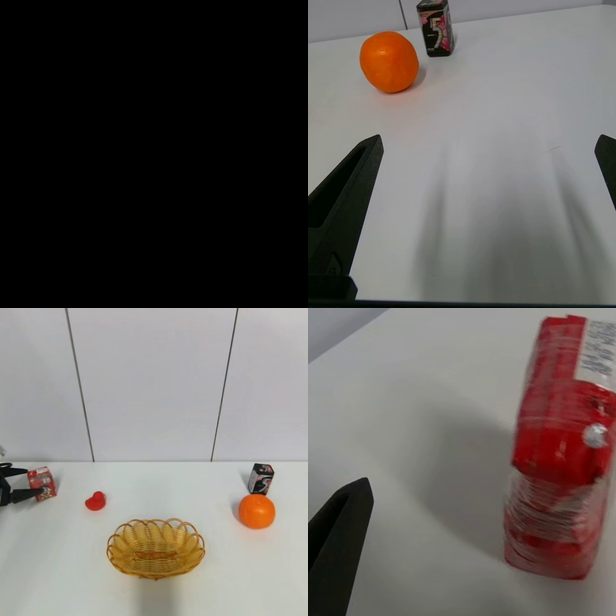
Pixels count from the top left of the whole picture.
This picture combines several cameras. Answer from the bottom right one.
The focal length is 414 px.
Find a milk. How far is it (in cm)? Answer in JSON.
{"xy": [568, 459], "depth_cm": 10.0}
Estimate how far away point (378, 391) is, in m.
0.23
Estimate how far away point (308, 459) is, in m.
0.21
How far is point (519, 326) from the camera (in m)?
0.24
